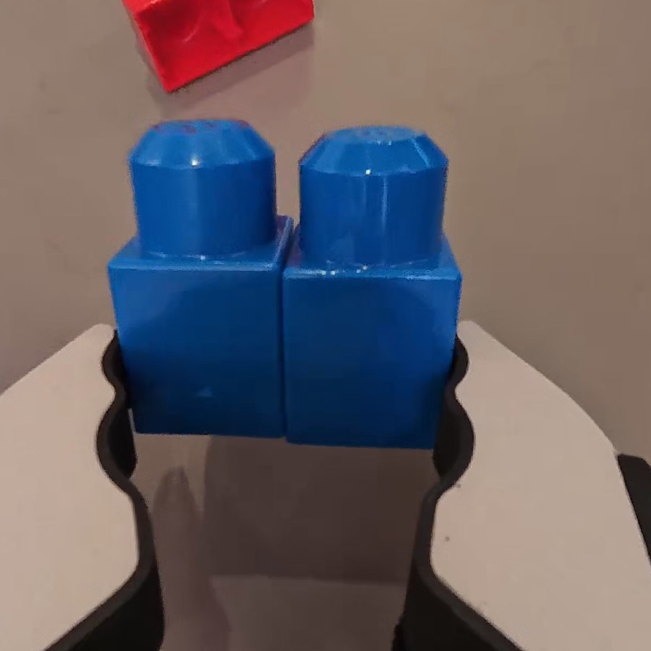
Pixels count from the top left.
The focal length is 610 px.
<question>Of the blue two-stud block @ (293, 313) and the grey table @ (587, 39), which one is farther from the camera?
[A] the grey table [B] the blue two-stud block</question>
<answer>A</answer>
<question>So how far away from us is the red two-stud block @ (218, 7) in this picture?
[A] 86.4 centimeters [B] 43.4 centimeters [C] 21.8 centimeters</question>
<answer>C</answer>
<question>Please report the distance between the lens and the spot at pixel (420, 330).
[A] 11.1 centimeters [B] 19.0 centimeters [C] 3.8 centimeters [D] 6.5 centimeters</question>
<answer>A</answer>
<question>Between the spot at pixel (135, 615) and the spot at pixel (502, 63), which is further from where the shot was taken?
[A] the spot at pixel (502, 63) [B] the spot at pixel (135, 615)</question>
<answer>A</answer>
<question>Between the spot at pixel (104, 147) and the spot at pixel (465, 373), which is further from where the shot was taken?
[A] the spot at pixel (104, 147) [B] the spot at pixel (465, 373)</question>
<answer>A</answer>
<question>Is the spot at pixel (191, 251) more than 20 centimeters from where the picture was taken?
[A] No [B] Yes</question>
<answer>A</answer>
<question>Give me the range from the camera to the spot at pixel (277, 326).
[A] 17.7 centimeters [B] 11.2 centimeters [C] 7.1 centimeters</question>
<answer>B</answer>
